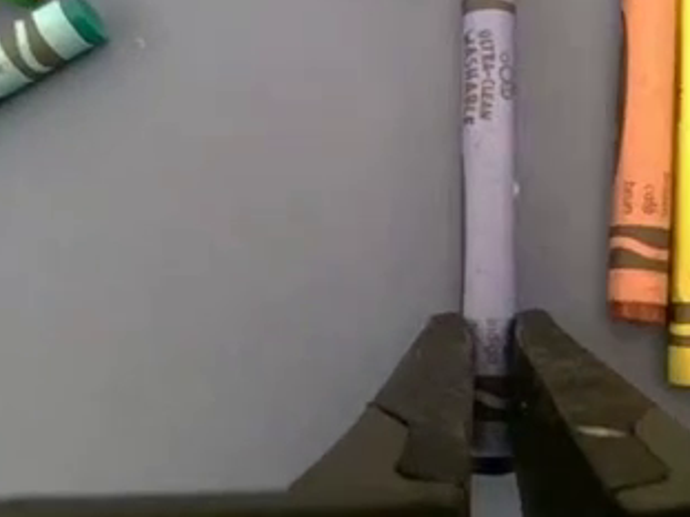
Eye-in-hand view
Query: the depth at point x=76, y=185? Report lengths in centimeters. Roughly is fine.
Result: ~12 cm
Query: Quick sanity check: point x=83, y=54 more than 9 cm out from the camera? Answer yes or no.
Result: yes
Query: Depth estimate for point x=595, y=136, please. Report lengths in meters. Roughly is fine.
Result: ~0.11 m
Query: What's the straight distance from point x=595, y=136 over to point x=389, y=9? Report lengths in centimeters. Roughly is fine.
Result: ~4 cm
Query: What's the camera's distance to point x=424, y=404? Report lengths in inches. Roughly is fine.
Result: ~3 in
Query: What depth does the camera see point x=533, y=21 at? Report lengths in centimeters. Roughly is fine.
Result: ~11 cm
